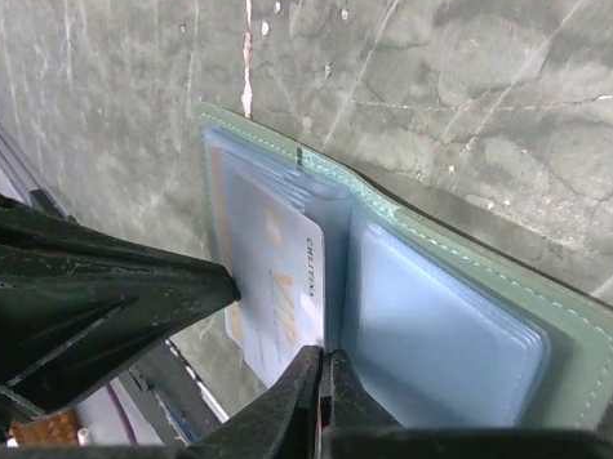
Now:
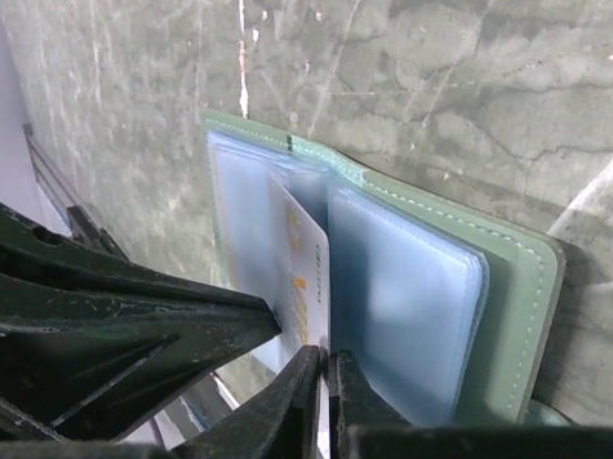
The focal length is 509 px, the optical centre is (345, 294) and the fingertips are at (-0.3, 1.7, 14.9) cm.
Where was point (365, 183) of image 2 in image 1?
[396, 221]
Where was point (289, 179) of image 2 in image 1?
[304, 203]
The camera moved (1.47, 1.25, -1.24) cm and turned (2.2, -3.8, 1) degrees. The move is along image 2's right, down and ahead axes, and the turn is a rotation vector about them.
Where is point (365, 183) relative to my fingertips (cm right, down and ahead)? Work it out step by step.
Same point in image 1: (396, 221)
Lens distortion: small
With the camera's turn undone = (396, 221) rotated by (-2.2, 3.8, -1) degrees = (429, 239)
Disparity in x = 429 − 365 = 64 px
Pixels from centre = 429 − 345 = 84 px
Depth = (focal length × move right − pixels from centre × move ahead) ÷ disparity = (509 × 1.47 − 84 × (-1.24)) ÷ 64 = (748.23 − (-104.16)) ÷ 64 = 852.39 ÷ 64 = 13.3 cm
Right of the camera = (x − centre x) × depth ÷ focal length = (365 − 345) × 13.3 ÷ 509 = 0.5 cm
Down from the camera = (y − centre y) × depth ÷ focal length = (183 − 294) × 13.3 ÷ 509 = -2.9 cm
From the fingertips = (right, down, depth) − fingertips = (0.5, -2.9, 13.3) − (-0.3, 1.7, 14.9) = (0.8, -4.6, -1.6) cm
Between the fingers? no
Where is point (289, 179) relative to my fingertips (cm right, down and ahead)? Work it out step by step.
Same point in image 1: (304, 203)
Lens distortion: small
With the camera's turn undone = (304, 203) rotated by (-2.2, 3.8, -1) degrees = (337, 224)
Disparity in x = 337 − 289 = 48 px
Pixels from centre = 337 − 345 = -8 px
Depth = (focal length × move right − pixels from centre × move ahead) ÷ disparity = (509 × 1.47 − (-8) × (-1.24)) ÷ 48 = (748.23 − 9.92) ÷ 48 = 738.31 ÷ 48 = 15.4 cm
Right of the camera = (x − centre x) × depth ÷ focal length = (289 − 345) × 15.4 ÷ 509 = -1.7 cm
Down from the camera = (y − centre y) × depth ÷ focal length = (179 − 294) × 15.4 ÷ 509 = -3.5 cm
From the fingertips = (right, down, depth) − fingertips = (-1.7, -3.5, 15.4) − (-0.3, 1.7, 14.9) = (-1.4, -5.2, 0.5) cm
Between the fingers? no
